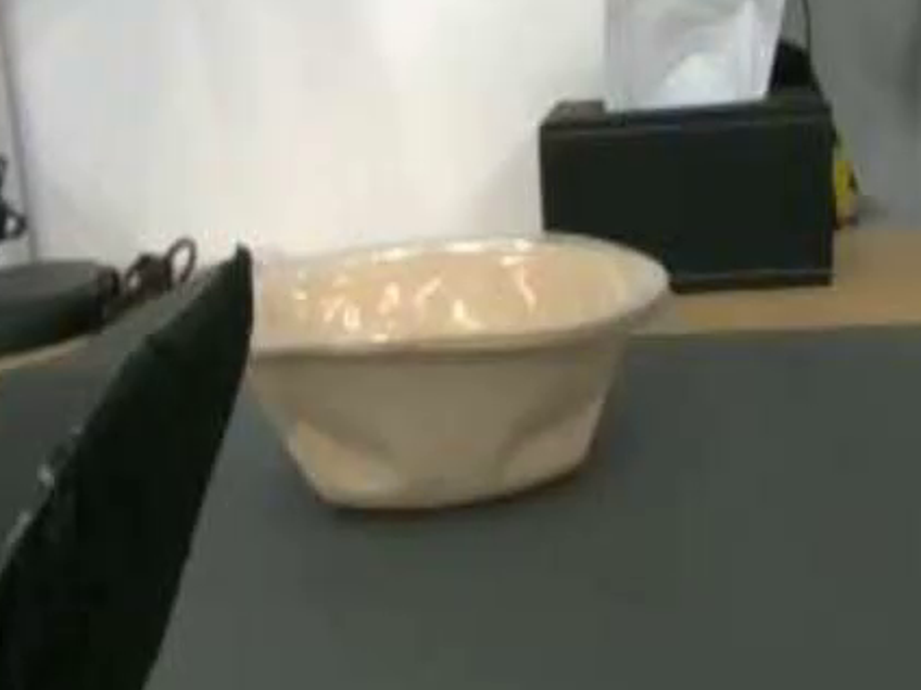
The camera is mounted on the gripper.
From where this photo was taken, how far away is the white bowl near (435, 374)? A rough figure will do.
Close to 42 centimeters.
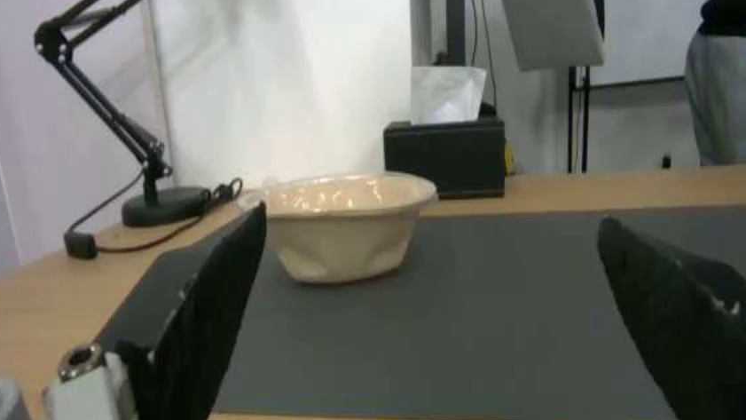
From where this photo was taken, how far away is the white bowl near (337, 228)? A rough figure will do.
Close to 42 centimeters.
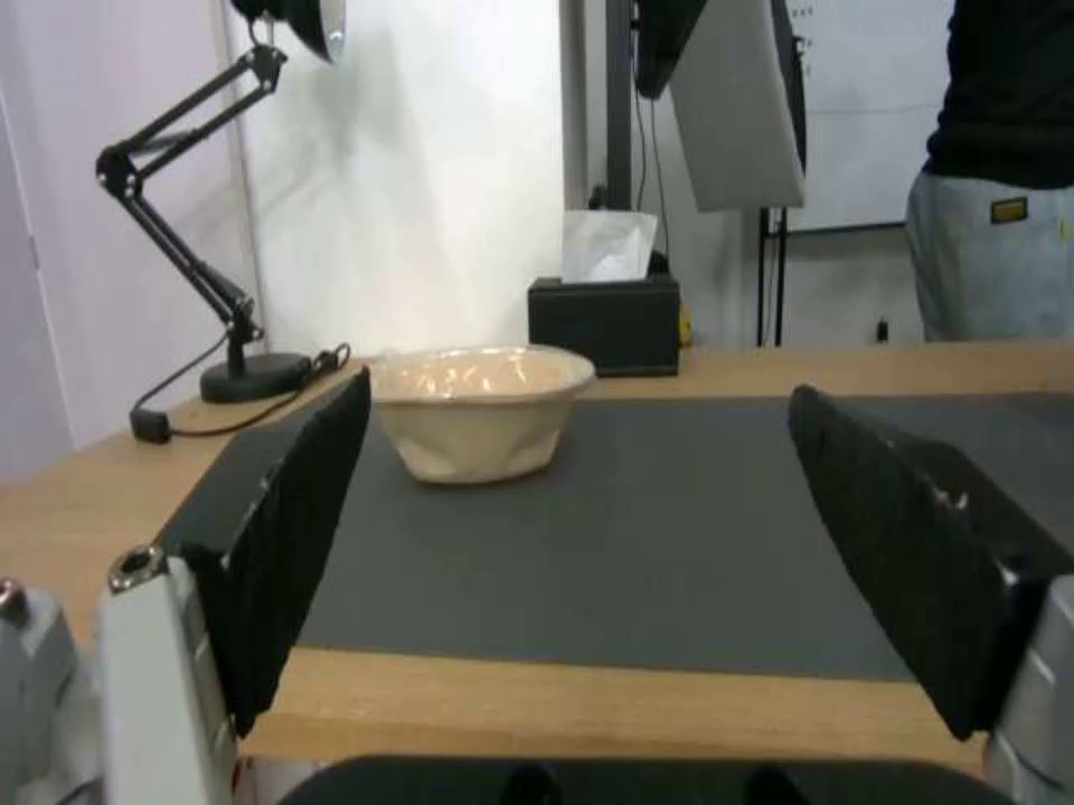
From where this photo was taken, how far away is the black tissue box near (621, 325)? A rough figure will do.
Close to 71 centimeters.
